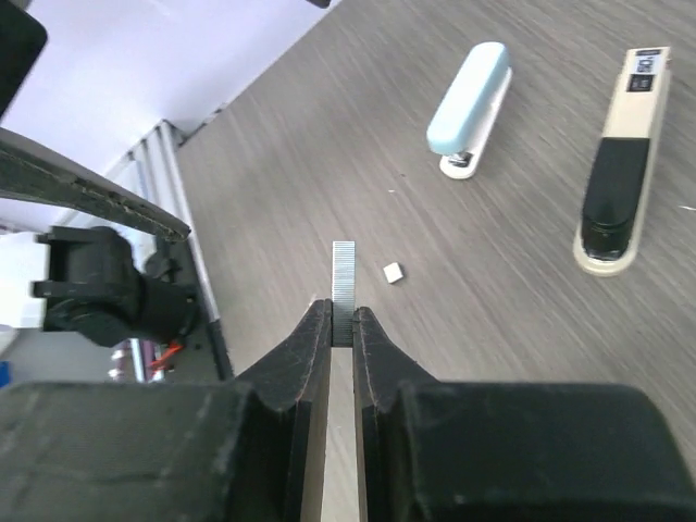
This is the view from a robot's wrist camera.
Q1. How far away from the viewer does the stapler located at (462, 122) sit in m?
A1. 0.305

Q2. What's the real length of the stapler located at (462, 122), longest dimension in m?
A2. 0.105

